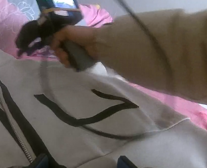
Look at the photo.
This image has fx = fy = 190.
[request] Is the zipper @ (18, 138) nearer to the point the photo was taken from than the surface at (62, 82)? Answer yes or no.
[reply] yes
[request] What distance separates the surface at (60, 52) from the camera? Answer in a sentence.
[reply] From the viewpoint of this photo, the surface at (60, 52) is 34.1 centimeters away.
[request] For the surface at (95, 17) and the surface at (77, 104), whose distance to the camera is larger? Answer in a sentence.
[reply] Depth comparison of the surface at (95, 17) and the surface at (77, 104): the farther is the surface at (95, 17).
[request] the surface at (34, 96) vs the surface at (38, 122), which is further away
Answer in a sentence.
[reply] Between the surface at (38, 122) and the surface at (34, 96), the one that lies farther from the camera is the surface at (34, 96).
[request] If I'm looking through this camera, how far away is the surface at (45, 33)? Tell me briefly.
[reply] The surface at (45, 33) is at a depth of 34.5 centimeters.
